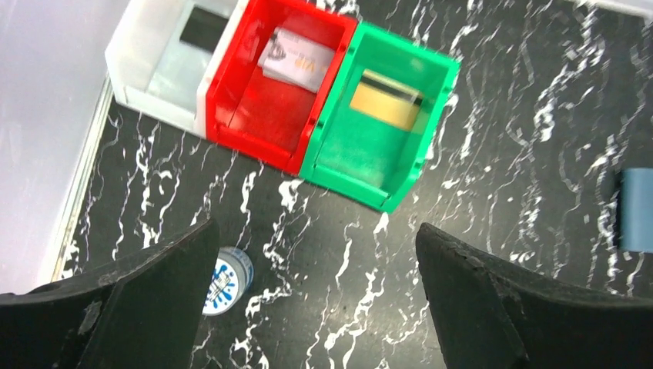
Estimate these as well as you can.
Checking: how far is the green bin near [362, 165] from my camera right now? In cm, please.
42.6 centimeters.
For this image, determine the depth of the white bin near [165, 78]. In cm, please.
43.5 centimeters.
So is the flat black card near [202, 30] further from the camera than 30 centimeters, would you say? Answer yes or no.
Yes.
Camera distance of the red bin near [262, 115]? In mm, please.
430 millimeters.
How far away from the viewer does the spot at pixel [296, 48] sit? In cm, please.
42.6 centimeters.
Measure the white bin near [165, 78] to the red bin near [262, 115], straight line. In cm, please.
13.8 centimeters.
